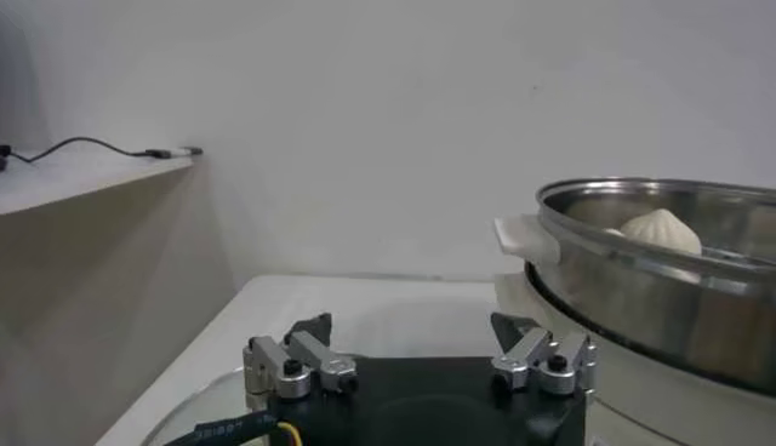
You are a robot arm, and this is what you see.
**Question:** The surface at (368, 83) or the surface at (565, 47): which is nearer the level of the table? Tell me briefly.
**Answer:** Of the surface at (368, 83) and the surface at (565, 47), the surface at (368, 83) is lower.

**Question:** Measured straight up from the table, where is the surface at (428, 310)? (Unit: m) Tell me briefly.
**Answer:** The surface at (428, 310) is 0.000 meters above the table.

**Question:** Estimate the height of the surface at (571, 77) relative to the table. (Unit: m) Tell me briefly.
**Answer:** The surface at (571, 77) is 0.340 meters above the table.

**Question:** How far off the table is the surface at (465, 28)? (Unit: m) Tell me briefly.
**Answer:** Measured up from the table, the surface at (465, 28) is at 0.405 meters.

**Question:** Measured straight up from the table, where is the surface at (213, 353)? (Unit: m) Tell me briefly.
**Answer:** Measured up from the table, the surface at (213, 353) is at 0.000 meters.

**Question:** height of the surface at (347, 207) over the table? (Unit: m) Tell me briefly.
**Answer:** Measured up from the table, the surface at (347, 207) is at 0.125 meters.

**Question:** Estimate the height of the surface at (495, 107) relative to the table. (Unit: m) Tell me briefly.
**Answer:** The surface at (495, 107) is 0.295 meters above the table.

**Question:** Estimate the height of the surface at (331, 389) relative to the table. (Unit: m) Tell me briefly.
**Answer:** The surface at (331, 389) is 0.217 meters above the table.

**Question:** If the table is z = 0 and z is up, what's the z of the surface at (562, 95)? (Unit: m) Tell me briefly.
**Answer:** Measured up from the table, the surface at (562, 95) is at 0.314 meters.

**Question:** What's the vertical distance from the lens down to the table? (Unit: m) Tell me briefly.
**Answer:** The lens's height over the table is 0.312 meters.

